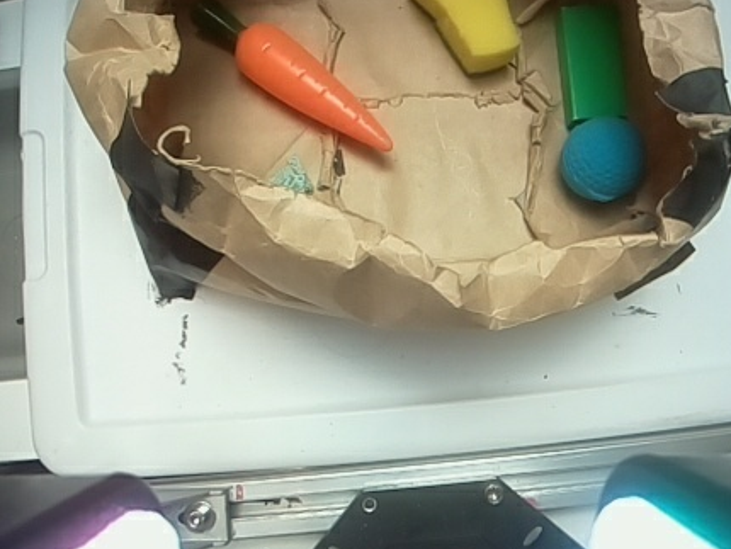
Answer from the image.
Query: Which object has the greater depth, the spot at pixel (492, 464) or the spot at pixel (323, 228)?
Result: the spot at pixel (492, 464)
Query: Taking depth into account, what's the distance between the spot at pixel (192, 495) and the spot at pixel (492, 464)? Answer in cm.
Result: about 15.7 centimeters
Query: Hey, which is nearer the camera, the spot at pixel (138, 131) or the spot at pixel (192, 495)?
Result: the spot at pixel (138, 131)
